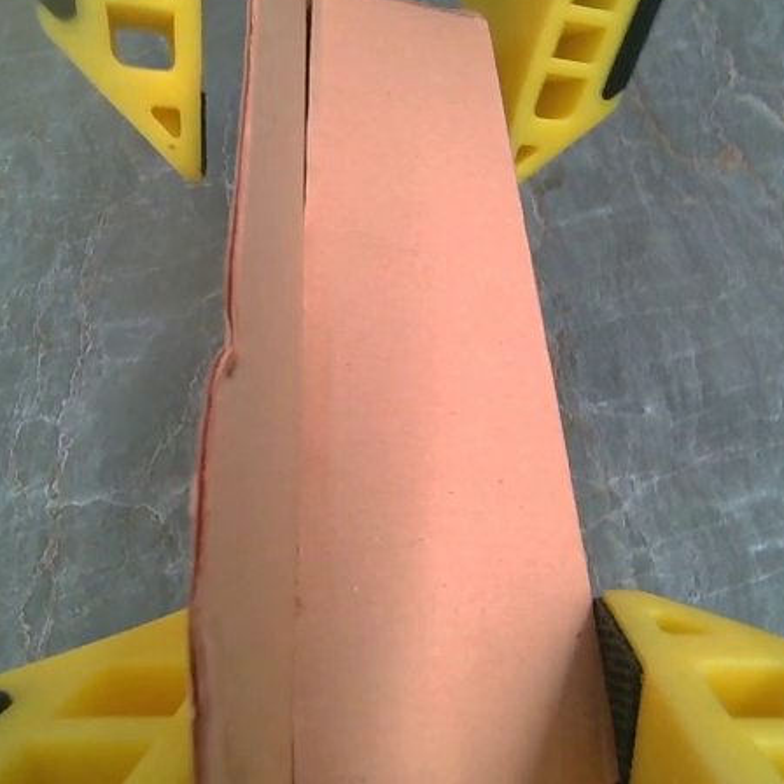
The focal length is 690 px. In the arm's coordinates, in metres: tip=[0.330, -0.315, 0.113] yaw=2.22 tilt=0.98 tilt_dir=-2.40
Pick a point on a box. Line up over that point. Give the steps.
Box: pixel (394, 401)
Where the gripper would land: (446, 622)
Gap right in the picture ≈ -0.004 m
Gap up in the picture ≈ 0.026 m
Picture right, in the arm's axes = (cos(yaw), sin(yaw)) = (cos(2.22), sin(2.22)) = (-0.605, 0.797)
Picture up, in the arm's axes = (-sin(yaw), cos(yaw)) = (-0.797, -0.605)
Move = gap right × picture right + gap up × picture up = -0.004 × (-0.605, 0.797) + 0.026 × (-0.797, -0.605) = (-0.018, -0.019) m
Goal = tip + move = (0.330, -0.315) + (-0.018, -0.019) = (0.312, -0.334) m
Length of the move = √((-0.018)² + (-0.019)²) = 0.026 m
Lined up before the move (within 0.02 m)? 0.026 ≥ 0.02, so no
